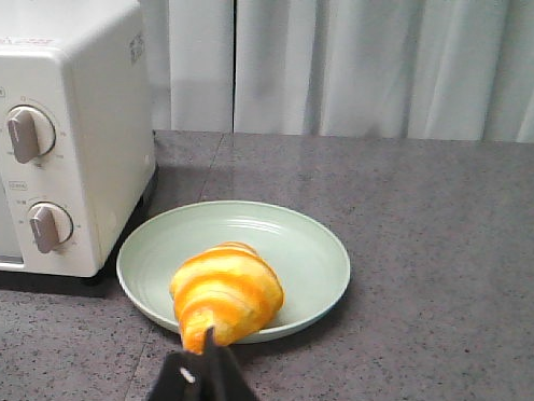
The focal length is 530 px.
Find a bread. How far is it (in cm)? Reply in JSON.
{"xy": [225, 288], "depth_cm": 35.6}
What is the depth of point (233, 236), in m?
0.511
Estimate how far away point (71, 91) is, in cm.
35.3
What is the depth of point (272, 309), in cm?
37.6
